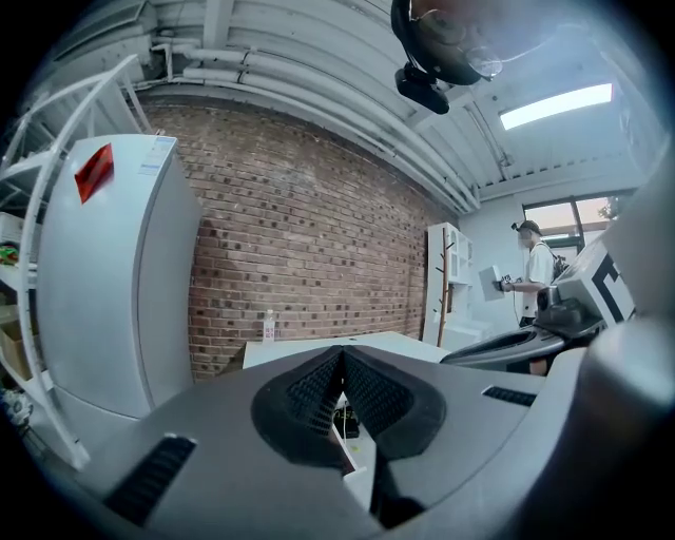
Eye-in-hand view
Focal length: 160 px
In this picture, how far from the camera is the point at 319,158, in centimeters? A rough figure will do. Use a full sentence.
From the lens, the point at 319,158 is about 111 centimeters away.
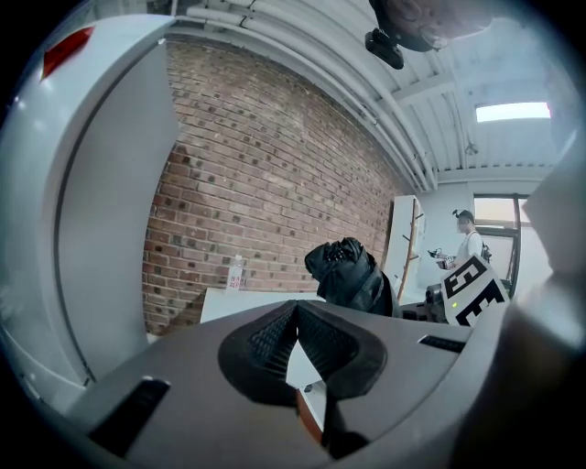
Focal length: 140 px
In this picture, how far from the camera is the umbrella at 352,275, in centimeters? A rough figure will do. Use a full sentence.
From the lens, the umbrella at 352,275 is about 15 centimeters away.
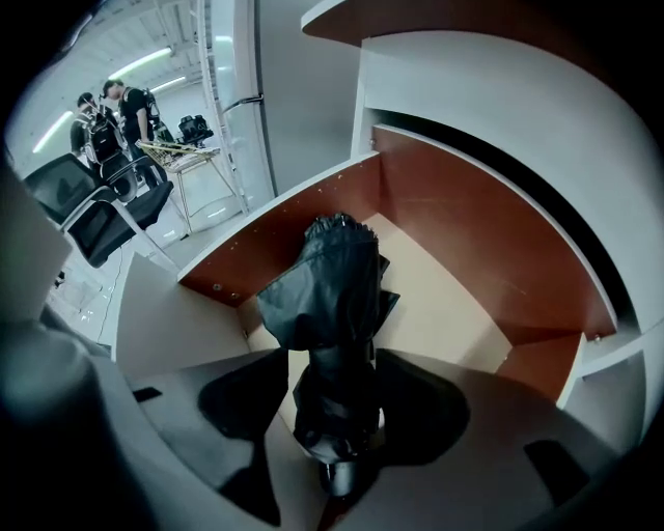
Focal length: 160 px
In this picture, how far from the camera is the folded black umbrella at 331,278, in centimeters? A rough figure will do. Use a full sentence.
From the lens, the folded black umbrella at 331,278 is about 12 centimeters away.
